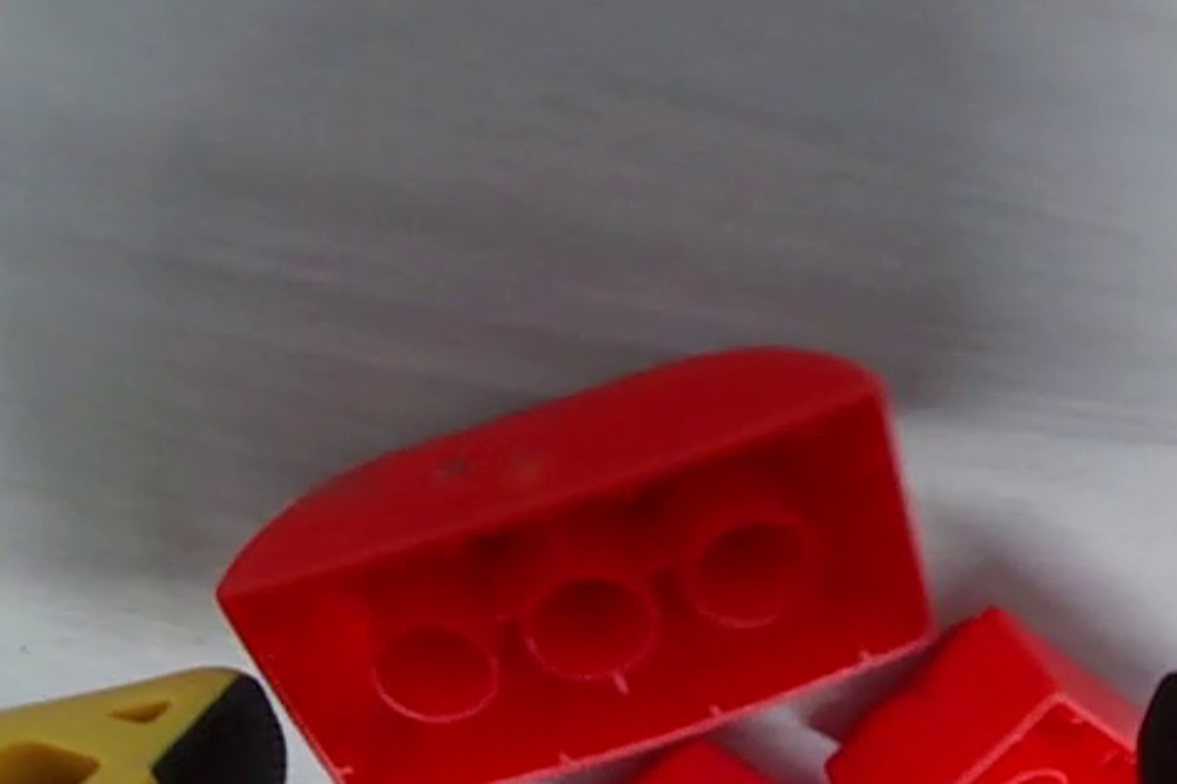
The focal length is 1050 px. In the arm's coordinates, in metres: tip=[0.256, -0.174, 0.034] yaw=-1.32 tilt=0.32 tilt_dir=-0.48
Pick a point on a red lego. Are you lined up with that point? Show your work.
Red lego: pixel (558, 588)
Where the gripper would land: (692, 748)
Offset right in the picture ~ -0.012 m
Offset up in the picture ~ 0.019 m
Picture right, in the arm's axes = (cos(yaw), sin(yaw)) = (cos(-1.32), sin(-1.32)) = (0.248, -0.969)
Picture up, in the arm's axes = (-sin(yaw), cos(yaw)) = (0.969, 0.248)
Move = offset right * picture right + offset up * picture up = -0.012 * (0.248, -0.969) + 0.019 * (0.969, 0.248) = (0.015, 0.016) m
New position = tip + move = (0.256, -0.174) + (0.015, 0.016) = (0.271, -0.158) m
Distance to move = sqrt(0.015**2 + 0.016**2) = 0.022 m
Lined up (within 0.02 m)? 0.022 >= 0.02, so no
